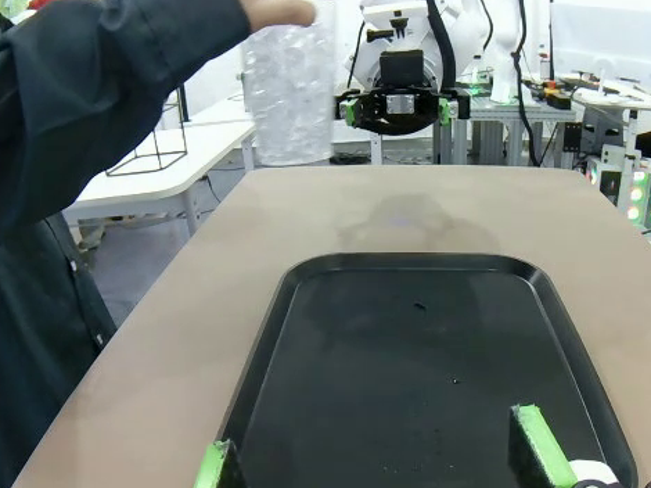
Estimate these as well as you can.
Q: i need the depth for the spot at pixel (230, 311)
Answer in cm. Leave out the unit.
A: 47.5
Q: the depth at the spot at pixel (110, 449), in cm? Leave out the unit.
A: 31.9
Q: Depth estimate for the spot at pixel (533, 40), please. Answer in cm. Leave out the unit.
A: 264.2
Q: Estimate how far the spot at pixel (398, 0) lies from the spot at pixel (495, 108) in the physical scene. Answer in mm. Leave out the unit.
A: 1694
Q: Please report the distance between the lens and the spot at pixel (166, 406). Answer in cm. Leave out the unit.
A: 35.9
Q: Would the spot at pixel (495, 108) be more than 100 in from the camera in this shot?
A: No.
